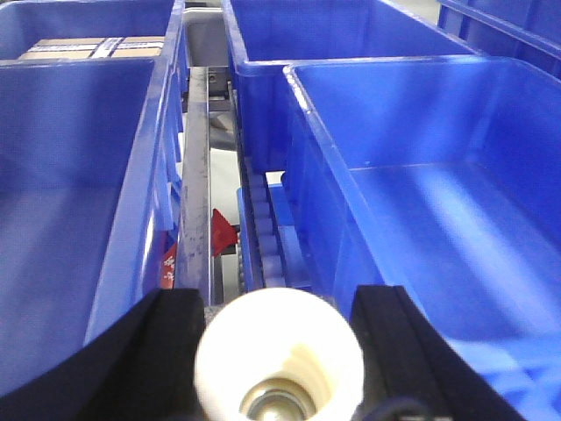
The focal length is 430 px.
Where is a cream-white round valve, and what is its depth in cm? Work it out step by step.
Location: (279, 359)
Endpoints: (196, 354), (361, 354)
Size in pixels = 361 - 196 = 165 px
True size ≈ 3.6 cm
Depth = focal length × true size / size in pixels = 430 × 3.6 / 165 = 9.4 cm
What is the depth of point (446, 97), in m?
0.602
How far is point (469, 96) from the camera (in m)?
0.608
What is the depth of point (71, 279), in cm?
46.0
